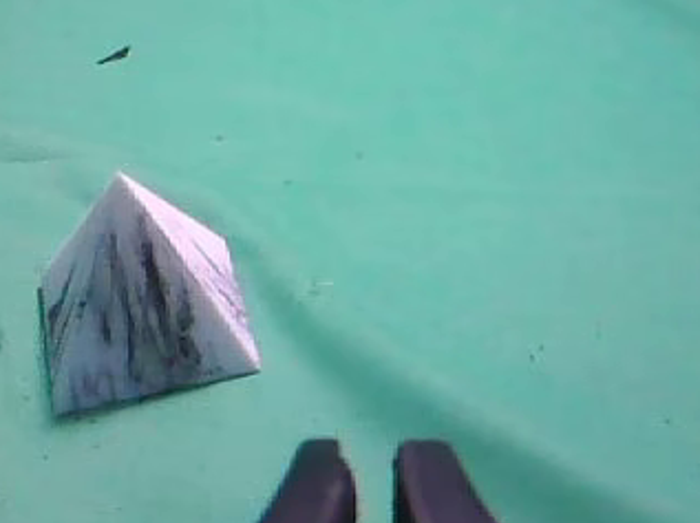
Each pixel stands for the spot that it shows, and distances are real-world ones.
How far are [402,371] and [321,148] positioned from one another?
0.113 meters

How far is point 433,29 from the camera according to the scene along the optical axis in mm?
457

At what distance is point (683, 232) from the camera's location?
0.355 meters

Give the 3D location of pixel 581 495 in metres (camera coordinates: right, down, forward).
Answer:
(0.059, 0.059, 0.279)

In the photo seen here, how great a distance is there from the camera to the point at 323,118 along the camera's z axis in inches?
16.11

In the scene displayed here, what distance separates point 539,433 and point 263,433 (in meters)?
0.074

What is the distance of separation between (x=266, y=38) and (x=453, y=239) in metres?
0.149

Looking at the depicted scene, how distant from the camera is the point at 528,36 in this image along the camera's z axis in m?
0.450

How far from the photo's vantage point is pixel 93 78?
16.98 inches

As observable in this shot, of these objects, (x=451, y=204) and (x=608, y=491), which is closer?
(x=608, y=491)

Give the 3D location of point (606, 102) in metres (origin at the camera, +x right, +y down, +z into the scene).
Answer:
(0.099, -0.061, 0.412)

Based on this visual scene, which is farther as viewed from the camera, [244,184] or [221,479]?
[244,184]

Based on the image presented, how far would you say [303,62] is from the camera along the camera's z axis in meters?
0.440

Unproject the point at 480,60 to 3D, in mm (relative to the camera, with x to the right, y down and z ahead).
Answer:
(53, -82, 438)

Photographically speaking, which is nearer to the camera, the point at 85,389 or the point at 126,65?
the point at 85,389

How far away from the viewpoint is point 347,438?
29.1 cm

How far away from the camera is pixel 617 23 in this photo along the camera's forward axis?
456 millimetres

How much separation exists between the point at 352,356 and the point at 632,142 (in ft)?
0.483

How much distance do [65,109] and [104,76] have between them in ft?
0.086

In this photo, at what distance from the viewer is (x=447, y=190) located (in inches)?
14.73
